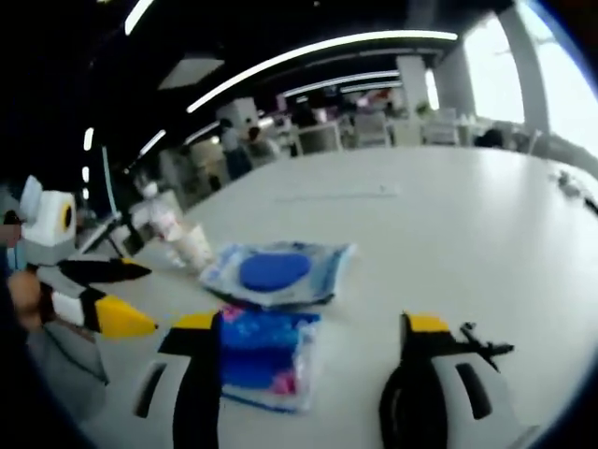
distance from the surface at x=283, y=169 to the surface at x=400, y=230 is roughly 69 centimeters
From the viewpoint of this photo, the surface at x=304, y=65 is 397 centimeters away.
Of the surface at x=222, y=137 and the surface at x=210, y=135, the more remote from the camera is the surface at x=210, y=135.
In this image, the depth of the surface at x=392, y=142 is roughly 263 centimeters.
